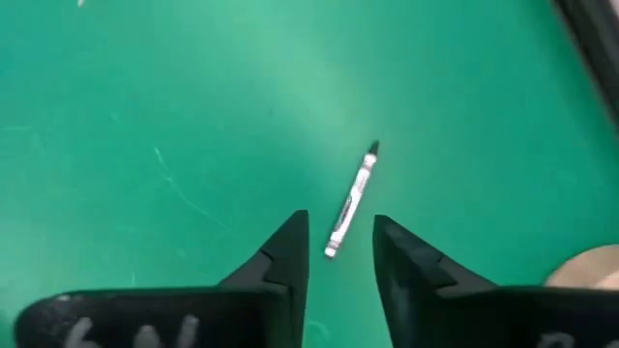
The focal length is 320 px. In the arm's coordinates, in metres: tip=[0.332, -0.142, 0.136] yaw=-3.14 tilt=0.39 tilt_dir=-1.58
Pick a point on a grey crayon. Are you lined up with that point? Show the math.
Grey crayon: pixel (352, 202)
Where the gripper would land: (328, 207)
Offset right in the image ≈ 0.017 m
Offset up in the image ≈ 0.004 m
Image right, in the arm's axes = (cos(yaw), sin(yaw)) = (cos(-3.14), sin(-3.14)) = (-1.000, -0.002)
Image up, in the arm's axes = (-sin(yaw), cos(yaw)) = (0.002, -1.000)
Move = offset right * image right + offset up * image up = 0.017 * (-1.000, -0.002) + 0.004 * (0.002, -1.000) = (-0.017, -0.004) m
New position = tip + move = (0.332, -0.142) + (-0.017, -0.004) = (0.315, -0.146) m
Length of the move = sqrt((-0.017)^2 + (-0.004)^2) = 0.017 m
Lined up (within 0.02 m)? 0.017 < 0.02, so yes
